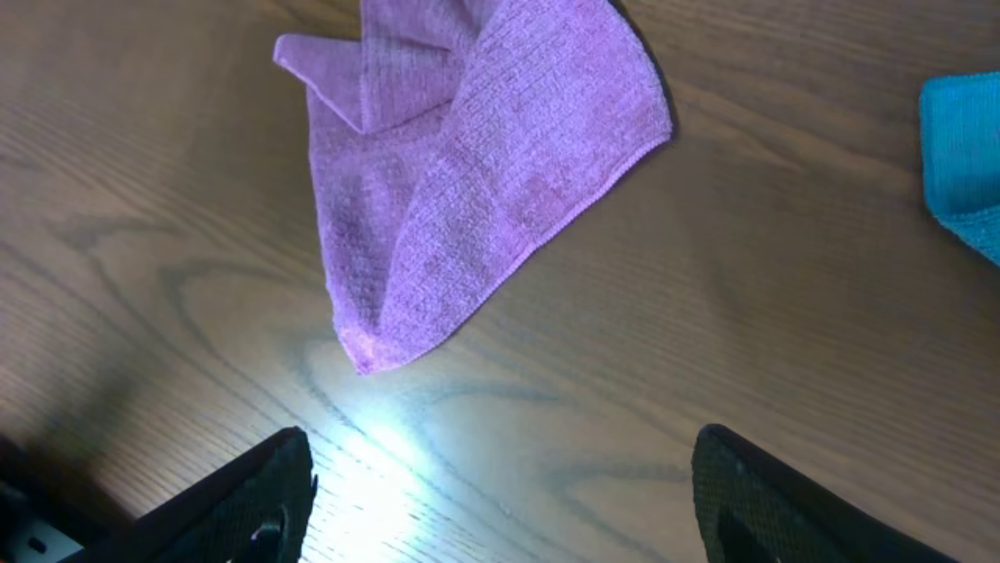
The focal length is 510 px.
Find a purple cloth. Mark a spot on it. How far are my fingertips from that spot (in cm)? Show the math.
Where the fingertips would meet: pixel (494, 465), depth ≈ 9.5 cm
Purple cloth: pixel (488, 110), depth ≈ 32.5 cm
Ahead = object depth - fingertip depth = 32.5 - 9.5 = 23.0 cm
Right of the fingertips ≈ -0.4 cm
Down from the fingertips ≈ -14.3 cm
Total distance = √(ahead² + right² + down²) = √(23.0² + (-0.4)² + (-14.3)²) = 27.1 cm
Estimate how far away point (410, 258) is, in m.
0.30
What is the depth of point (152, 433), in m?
0.35
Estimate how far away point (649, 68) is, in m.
0.31
